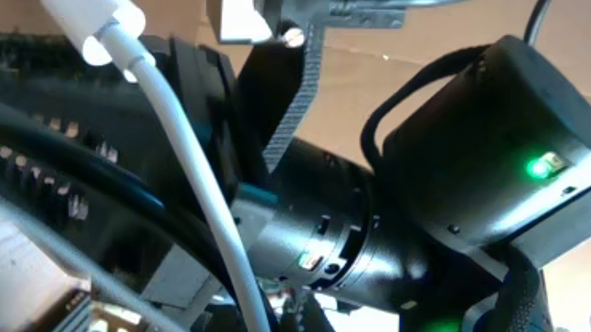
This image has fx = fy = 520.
**Question:** depth from camera for point (264, 146)
Use centimeters. Number only.
**Answer:** 16.8

**Question:** Depth of point (432, 281) from the viewer (centimeters)? Number only.
**Answer:** 21.6

**Question:** I'd like to know the distance between point (170, 265) and point (202, 5). Use centimeters. Number only.
**Answer:** 82.8

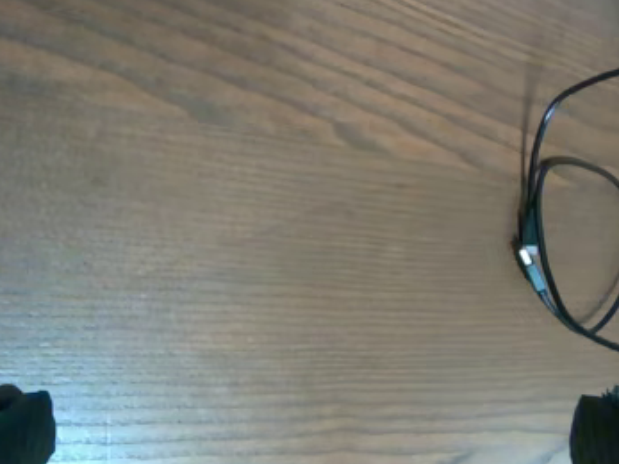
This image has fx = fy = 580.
**Question:** depth from camera for point (327, 343)
Use centimeters. Number only.
**Answer:** 31.6

**Question:** Depth of point (437, 222) from the viewer (centimeters)? Number only.
**Answer:** 35.1

**Question:** I'd like to know the distance between point (437, 222) and point (213, 186). Use centimeters. Number only.
**Answer:** 14.4

